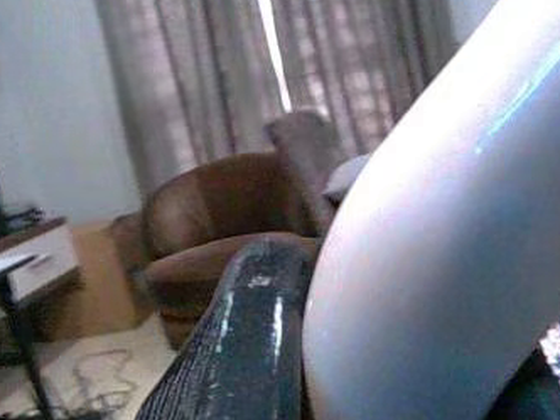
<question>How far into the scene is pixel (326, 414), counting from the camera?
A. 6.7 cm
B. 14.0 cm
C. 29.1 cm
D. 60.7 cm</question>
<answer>A</answer>
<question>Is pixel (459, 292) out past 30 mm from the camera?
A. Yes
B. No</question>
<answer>A</answer>
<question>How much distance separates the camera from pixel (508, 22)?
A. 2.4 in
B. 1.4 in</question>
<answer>A</answer>
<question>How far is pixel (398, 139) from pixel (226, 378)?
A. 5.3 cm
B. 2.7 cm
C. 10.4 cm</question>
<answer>B</answer>
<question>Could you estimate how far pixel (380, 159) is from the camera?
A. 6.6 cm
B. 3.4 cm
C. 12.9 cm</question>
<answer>A</answer>
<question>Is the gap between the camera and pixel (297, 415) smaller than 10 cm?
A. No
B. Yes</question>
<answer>B</answer>
